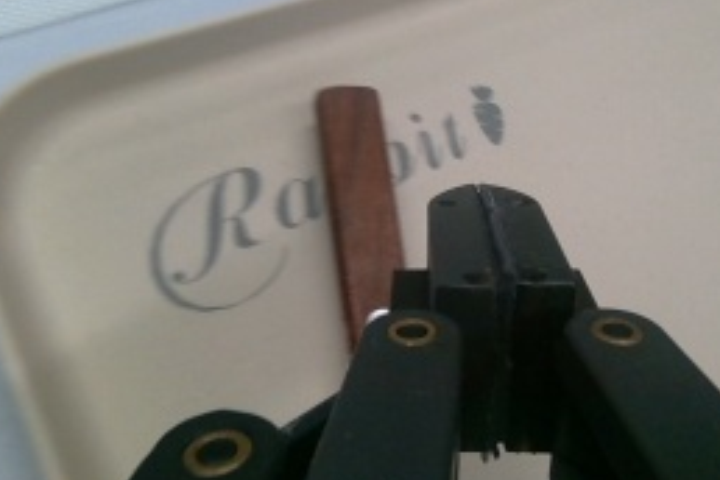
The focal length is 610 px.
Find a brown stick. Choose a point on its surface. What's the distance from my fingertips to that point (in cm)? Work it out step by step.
Where the fingertips would meet: at (470, 239), depth ≈ 11.2 cm
Brown stick: at (361, 210), depth ≈ 14.2 cm
Forward = object depth − fingertip depth = 14.2 − 11.2 = 3.0 cm
Right of the fingertips ≈ -2.3 cm
Down from the fingertips ≈ -0.6 cm
Total distance = √(forward² + right² + down²) = √(3.0² + (-2.3)² + (-0.6)²) = 3.8 cm
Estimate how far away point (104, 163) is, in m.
0.139
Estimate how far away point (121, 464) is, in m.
0.113
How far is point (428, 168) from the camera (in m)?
0.158
